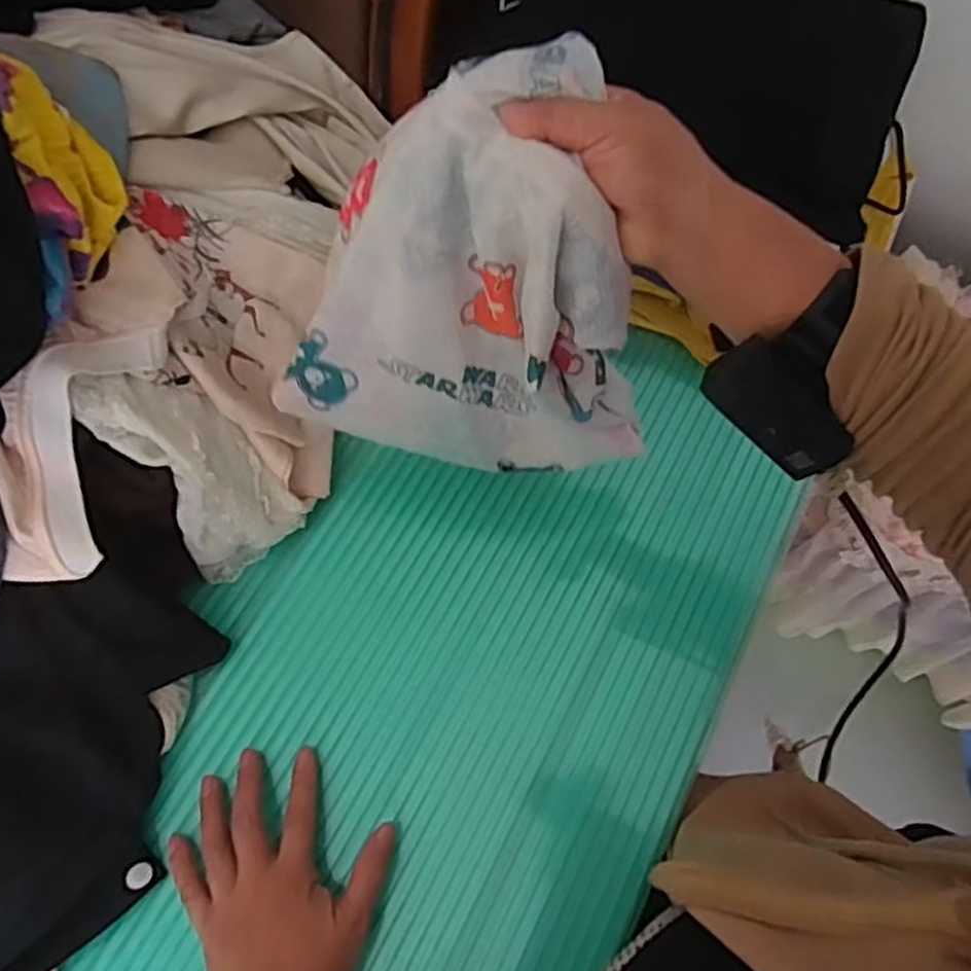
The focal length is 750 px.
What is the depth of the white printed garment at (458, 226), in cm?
43.4
